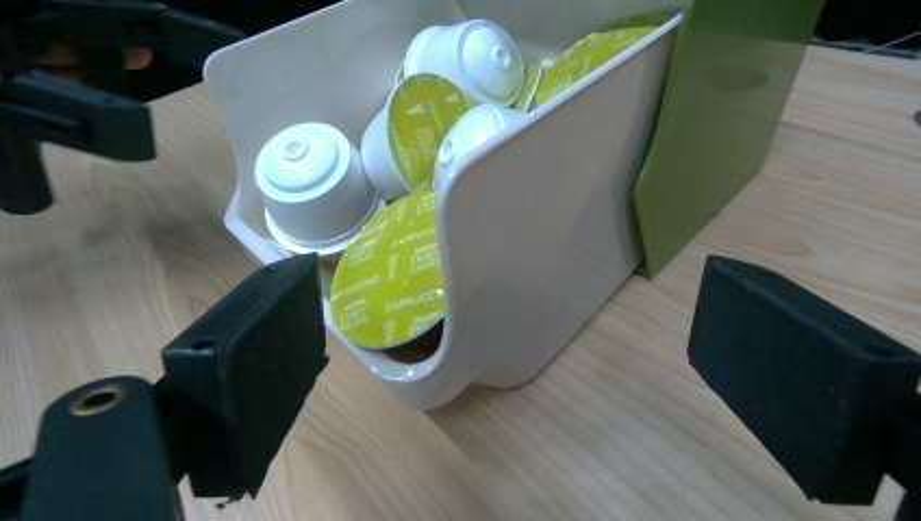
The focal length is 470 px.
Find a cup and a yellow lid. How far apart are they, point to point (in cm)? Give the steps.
Cup: pixel (320, 198), depth ≈ 17.1 cm
Yellow lid: pixel (387, 289), depth ≈ 13.4 cm
Offset across the image ≈ 4.3 cm
Depth offset = 17.1 - 13.4 = 3.7 cm
Total distance = √(offset across the image² + depth offset²) = √(4.3² + 3.7²) = 5.7 cm
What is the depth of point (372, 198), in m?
0.188
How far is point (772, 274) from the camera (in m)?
0.086
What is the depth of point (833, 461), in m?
0.066
